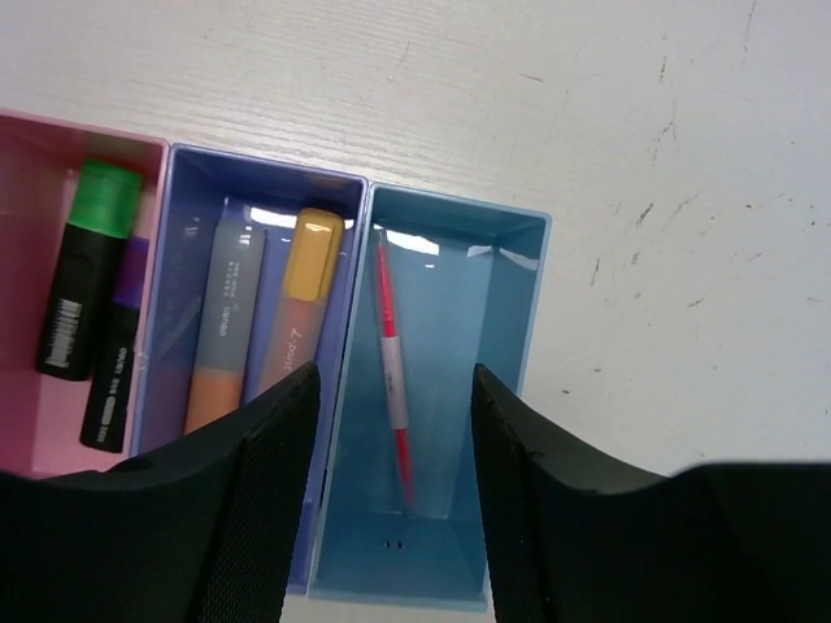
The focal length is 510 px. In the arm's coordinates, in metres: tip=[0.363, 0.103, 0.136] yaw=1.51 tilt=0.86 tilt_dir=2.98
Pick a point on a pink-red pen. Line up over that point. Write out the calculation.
Pink-red pen: pixel (394, 377)
Spot straight below the gripper: (380, 344)
Offset right in the image ≈ 0.007 m
Offset up in the image ≈ -0.017 m
Image right, in the arm's axes = (cos(yaw), sin(yaw)) = (cos(1.51), sin(1.51)) = (0.061, 0.998)
Image up, in the arm's axes = (-sin(yaw), cos(yaw)) = (-0.998, 0.061)
Move = offset right × image right + offset up × image up = 0.007 × (0.061, 0.998) + (-0.017) × (-0.998, 0.061) = (0.017, 0.006) m
Target = tip + move = (0.363, 0.103) + (0.017, 0.006) = (0.380, 0.109) m
Length of the move = √(0.017² + 0.006²) = 0.018 m
Lined up before the move (within 0.02 m)? 0.018 < 0.02, so yes
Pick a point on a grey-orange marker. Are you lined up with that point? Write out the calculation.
Grey-orange marker: pixel (227, 344)
Spot straight below the gripper: (380, 344)
Offset right in the image ≈ -0.074 m
Offset up in the image ≈ 0.001 m
Image right, in the arm's axes = (cos(yaw), sin(yaw)) = (cos(1.51), sin(1.51)) = (0.061, 0.998)
Image up, in the arm's axes = (-sin(yaw), cos(yaw)) = (-0.998, 0.061)
Move = offset right × image right + offset up × image up = -0.074 × (0.061, 0.998) + 0.001 × (-0.998, 0.061) = (-0.006, -0.074) m
Target = tip + move = (0.363, 0.103) + (-0.006, -0.074) = (0.357, 0.029) m
Length of the move = √((-0.006)² + (-0.074)²) = 0.074 m
Lined up (within 0.02 m)? 0.074 ≥ 0.02, so no
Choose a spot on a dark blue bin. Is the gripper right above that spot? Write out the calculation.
Dark blue bin: pixel (260, 162)
Spot straight below the gripper: (380, 344)
Offset right in the image ≈ -0.048 m
Offset up in the image ≈ 0.073 m
Image right, in the arm's axes = (cos(yaw), sin(yaw)) = (cos(1.51), sin(1.51)) = (0.061, 0.998)
Image up, in the arm's axes = (-sin(yaw), cos(yaw)) = (-0.998, 0.061)
Move = offset right × image right + offset up × image up = -0.048 × (0.061, 0.998) + 0.073 × (-0.998, 0.061) = (-0.076, -0.043) m
Target = tip + move = (0.363, 0.103) + (-0.076, -0.043) = (0.287, 0.060) m
Length of the move = √((-0.076)² + (-0.043)²) = 0.087 m
Lined up (within 0.02 m)? 0.087 ≥ 0.02, so no
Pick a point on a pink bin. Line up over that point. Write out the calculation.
Pink bin: pixel (39, 428)
Spot straight below the gripper: (380, 344)
Offset right in the image ≈ -0.169 m
Offset up in the image ≈ -0.041 m
Image right, in the arm's axes = (cos(yaw), sin(yaw)) = (cos(1.51), sin(1.51)) = (0.061, 0.998)
Image up, in the arm's axes = (-sin(yaw), cos(yaw)) = (-0.998, 0.061)
Move = offset right × image right + offset up × image up = -0.169 × (0.061, 0.998) + (-0.041) × (-0.998, 0.061) = (0.031, -0.171) m
Target = tip + move = (0.363, 0.103) + (0.031, -0.171) = (0.394, -0.068) m
Length of the move = √(0.031² + (-0.171)²) = 0.174 m
Lined up before the move (within 0.02 m)? 0.174 ≥ 0.02, so no
